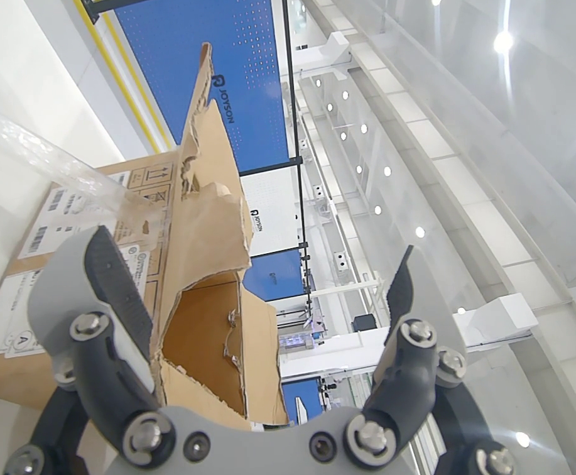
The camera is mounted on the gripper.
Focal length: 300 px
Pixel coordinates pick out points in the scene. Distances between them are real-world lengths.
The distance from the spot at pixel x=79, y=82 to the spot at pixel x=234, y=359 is 166 cm.
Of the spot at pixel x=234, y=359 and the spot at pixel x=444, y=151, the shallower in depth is the spot at pixel x=234, y=359.
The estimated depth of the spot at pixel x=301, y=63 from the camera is 750 cm.
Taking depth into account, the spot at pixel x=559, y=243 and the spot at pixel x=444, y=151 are 247 cm apart.
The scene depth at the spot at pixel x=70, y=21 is 138 cm.
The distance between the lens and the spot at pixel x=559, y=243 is 464 cm.
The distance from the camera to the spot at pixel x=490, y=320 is 447 cm.
